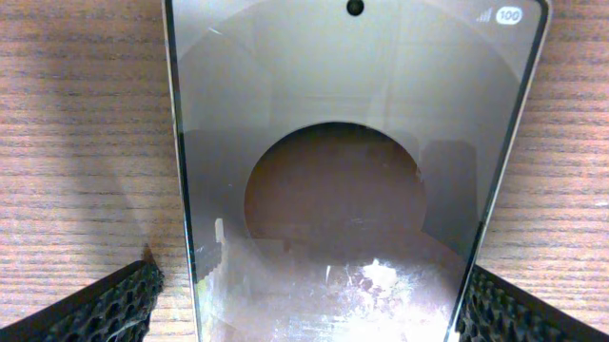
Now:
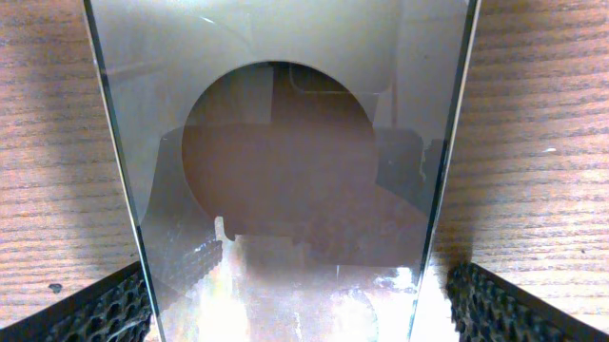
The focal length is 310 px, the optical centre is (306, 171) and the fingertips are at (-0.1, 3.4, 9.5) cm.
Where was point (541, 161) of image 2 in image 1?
[592, 212]
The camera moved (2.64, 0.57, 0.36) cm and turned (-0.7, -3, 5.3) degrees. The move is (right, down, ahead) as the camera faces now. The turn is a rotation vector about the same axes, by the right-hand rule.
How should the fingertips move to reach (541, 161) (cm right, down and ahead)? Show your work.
Same point in image 1: (592, 212)
Lens distortion: small
With the camera's turn undone = (592, 212) rotated by (0.7, 3, -5.3) degrees = (626, 181)
Shift in x = 626 - 541 = 85 px
Pixels from centre = 626 - 306 = 320 px
Depth = (focal length * move right - pixels from centre * move ahead) / shift = (310 * 2.64 - 320 * 0.36) / 85 = (818.4 - 115.2) / 85 = 703.2 / 85 = 8.3 cm
Right of the camera = (x - centre x) * depth / focal length = (541 - 306) * 8.3 / 310 = 6.3 cm
Down from the camera = (y - centre y) * depth / focal length = (161 - 171) * 8.3 / 310 = -0.3 cm
From the fingertips = (right, down, depth) - fingertips = (6.3, -0.3, 8.3) - (-0.1, 3.4, 9.5) = (6.4, -3.7, -1.2) cm
Between the fingers? no
